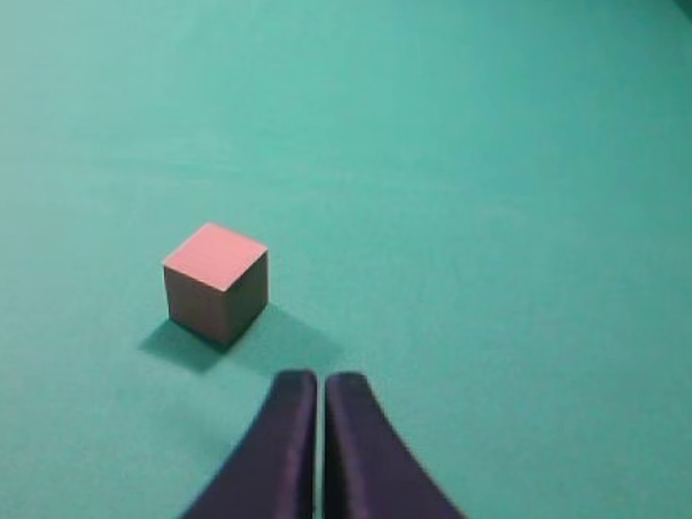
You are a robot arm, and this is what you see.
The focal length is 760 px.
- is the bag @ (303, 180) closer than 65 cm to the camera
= not found
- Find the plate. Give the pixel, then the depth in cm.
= no plate visible
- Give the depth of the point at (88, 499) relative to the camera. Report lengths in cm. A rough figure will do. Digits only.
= 26
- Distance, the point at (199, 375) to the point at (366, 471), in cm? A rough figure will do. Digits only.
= 22
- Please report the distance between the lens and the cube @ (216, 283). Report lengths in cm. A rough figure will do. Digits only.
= 29
